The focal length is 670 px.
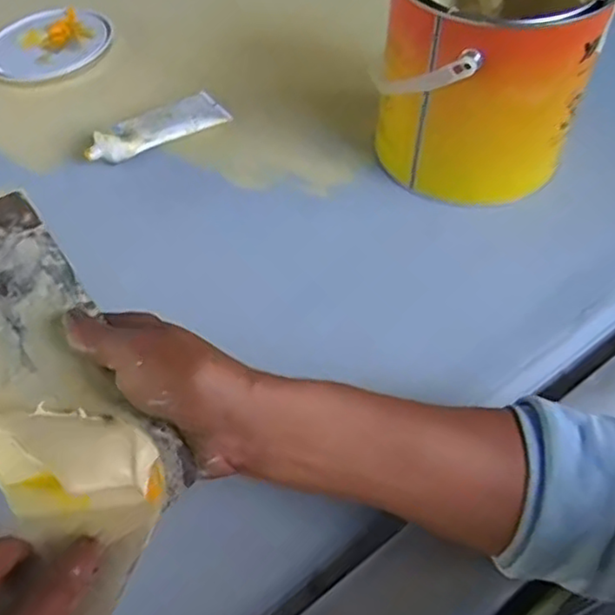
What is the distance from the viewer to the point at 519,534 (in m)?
0.367

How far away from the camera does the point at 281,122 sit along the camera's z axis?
0.663 meters

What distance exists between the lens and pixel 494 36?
0.459 meters

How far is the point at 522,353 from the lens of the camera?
52.0 cm

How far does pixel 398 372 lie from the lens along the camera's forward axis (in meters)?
0.567

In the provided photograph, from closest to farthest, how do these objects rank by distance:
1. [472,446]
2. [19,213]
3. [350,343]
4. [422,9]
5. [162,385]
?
[162,385] → [472,446] → [19,213] → [422,9] → [350,343]

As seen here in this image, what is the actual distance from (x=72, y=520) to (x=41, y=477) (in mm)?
26

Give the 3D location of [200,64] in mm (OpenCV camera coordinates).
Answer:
(-117, -264, 711)

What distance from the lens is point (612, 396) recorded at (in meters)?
0.473

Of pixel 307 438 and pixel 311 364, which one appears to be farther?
pixel 311 364

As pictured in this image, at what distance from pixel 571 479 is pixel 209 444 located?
0.181 metres

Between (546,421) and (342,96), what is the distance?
1.401 feet

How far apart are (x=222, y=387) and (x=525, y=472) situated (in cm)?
16.4

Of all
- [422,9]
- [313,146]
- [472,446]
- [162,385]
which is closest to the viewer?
[162,385]

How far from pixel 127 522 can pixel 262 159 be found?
406 millimetres

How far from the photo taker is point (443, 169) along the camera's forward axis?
0.572 meters

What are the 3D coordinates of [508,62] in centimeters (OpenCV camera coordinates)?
(13.9, -17.2, 47.7)

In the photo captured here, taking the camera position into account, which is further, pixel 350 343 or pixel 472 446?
pixel 350 343

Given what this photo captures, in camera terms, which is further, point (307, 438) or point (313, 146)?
point (313, 146)

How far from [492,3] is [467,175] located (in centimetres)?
14.4

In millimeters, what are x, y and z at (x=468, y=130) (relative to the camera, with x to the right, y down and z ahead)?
(125, -140, 536)

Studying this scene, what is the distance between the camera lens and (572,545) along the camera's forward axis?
14.17 inches

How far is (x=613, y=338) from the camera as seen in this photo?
0.502 m
